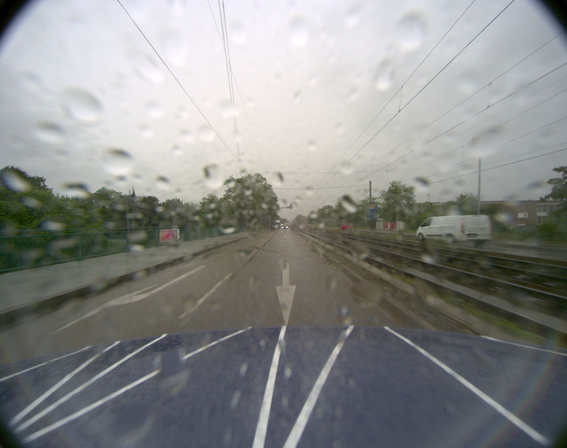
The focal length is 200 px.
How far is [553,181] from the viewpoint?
28743 millimetres

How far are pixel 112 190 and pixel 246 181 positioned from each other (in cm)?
6288

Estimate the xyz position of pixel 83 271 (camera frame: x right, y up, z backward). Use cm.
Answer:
(-704, -158, -697)

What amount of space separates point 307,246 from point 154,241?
1005cm

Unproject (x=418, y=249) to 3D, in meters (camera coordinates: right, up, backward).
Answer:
(7.99, -1.36, -11.88)

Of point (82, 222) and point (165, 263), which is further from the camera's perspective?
point (82, 222)

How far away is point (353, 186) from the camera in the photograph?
46021 mm

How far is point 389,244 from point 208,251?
41.8 ft

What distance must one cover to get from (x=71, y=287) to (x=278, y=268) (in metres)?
5.86

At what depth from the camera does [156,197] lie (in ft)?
256

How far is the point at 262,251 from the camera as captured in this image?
1225 centimetres

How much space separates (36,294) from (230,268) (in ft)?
16.0

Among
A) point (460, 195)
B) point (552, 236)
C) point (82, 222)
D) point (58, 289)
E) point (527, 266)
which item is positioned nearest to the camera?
point (58, 289)

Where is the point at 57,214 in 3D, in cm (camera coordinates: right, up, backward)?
(-2835, 141, -2482)

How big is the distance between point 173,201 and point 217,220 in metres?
57.9

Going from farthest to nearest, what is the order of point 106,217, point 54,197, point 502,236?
point 106,217
point 54,197
point 502,236

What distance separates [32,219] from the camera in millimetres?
26953

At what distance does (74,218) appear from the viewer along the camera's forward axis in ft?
93.9

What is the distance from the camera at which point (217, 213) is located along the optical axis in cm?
3268

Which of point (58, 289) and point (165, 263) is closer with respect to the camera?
point (58, 289)

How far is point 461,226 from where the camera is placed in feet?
40.7

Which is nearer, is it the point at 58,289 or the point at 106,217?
the point at 58,289

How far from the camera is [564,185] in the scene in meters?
27.0
